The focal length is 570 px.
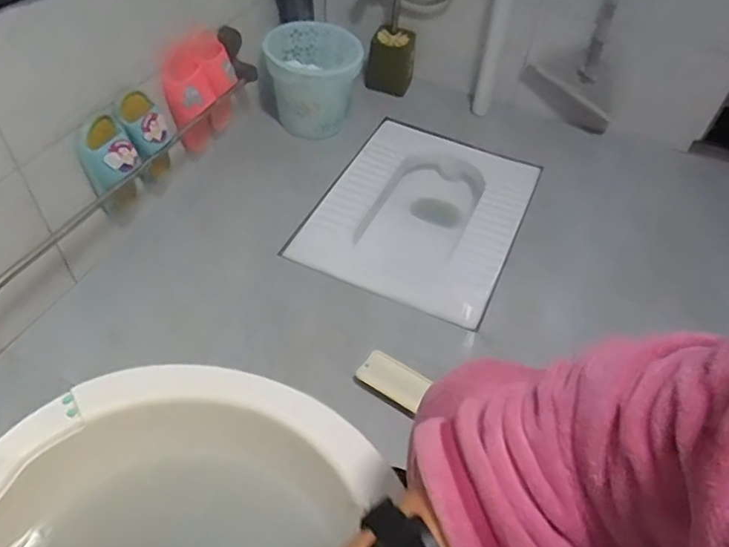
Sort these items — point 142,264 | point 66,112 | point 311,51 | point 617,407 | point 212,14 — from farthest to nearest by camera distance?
point 311,51 → point 212,14 → point 142,264 → point 66,112 → point 617,407

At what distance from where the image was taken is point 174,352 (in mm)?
1013

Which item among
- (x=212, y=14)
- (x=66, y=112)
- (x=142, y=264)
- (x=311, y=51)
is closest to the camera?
(x=66, y=112)

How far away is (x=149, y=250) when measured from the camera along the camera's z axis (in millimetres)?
1123

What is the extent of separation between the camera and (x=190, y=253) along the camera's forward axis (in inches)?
45.69

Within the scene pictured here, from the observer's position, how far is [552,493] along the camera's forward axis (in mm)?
306

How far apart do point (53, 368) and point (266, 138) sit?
2.335ft

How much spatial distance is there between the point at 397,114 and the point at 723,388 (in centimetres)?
140.3

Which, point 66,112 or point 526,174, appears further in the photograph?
point 526,174

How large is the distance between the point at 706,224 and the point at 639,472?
1.411 metres

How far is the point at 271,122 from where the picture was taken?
1.410 m

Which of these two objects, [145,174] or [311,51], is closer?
[145,174]

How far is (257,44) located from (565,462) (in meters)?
1.255

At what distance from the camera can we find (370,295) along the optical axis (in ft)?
3.673

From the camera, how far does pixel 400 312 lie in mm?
1086

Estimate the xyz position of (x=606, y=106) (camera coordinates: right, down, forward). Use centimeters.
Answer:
(61.6, -42.6, 141.9)

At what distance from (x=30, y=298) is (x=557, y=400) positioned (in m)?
0.947

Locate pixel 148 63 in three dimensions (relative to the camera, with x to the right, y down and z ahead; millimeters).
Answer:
(-479, -466, 1268)

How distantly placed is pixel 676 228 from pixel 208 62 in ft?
3.971

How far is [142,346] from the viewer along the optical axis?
1006mm

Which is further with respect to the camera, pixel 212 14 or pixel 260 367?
pixel 212 14

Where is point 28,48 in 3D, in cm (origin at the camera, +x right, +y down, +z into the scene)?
(-47.4, -31.8, 81.2)

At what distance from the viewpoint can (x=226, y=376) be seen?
2.393 feet
